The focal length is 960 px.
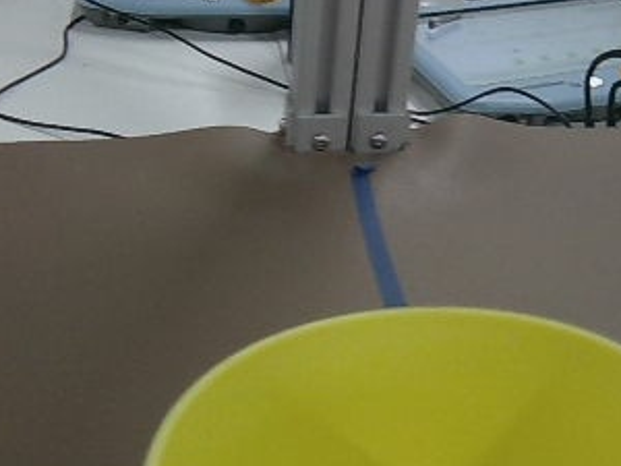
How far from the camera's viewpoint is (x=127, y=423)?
1.192 feet

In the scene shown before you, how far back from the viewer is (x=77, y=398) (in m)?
0.372

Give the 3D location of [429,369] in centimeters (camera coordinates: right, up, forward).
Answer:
(1.9, -2.2, 15.7)

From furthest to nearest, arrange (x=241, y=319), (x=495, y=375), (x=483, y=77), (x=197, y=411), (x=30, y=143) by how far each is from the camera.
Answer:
(x=483, y=77) → (x=30, y=143) → (x=241, y=319) → (x=495, y=375) → (x=197, y=411)

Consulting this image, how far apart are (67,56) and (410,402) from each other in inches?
31.11

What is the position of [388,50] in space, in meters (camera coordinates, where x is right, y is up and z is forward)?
(0.041, 0.095, 0.498)

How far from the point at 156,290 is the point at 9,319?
0.201ft

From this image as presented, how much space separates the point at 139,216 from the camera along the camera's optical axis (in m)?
0.475

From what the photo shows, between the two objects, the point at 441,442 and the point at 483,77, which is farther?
the point at 483,77

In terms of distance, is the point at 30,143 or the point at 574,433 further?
the point at 30,143

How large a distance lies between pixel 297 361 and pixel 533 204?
37.4 cm

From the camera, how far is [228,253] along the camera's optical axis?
0.453 metres

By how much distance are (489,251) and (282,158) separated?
0.426 ft

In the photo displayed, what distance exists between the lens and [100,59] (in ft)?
2.906

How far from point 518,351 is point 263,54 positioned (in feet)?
2.543

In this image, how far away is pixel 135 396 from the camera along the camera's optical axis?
0.374 meters

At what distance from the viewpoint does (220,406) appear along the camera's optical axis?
5.54 inches

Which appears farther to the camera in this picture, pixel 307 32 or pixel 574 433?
pixel 307 32

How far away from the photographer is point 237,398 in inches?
5.65

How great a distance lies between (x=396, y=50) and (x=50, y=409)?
0.251m

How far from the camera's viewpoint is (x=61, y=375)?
1.255 feet

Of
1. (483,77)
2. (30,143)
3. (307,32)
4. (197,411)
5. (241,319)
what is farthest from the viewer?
(483,77)

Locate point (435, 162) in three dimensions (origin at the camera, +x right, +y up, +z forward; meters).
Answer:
(0.070, 0.039, 0.532)
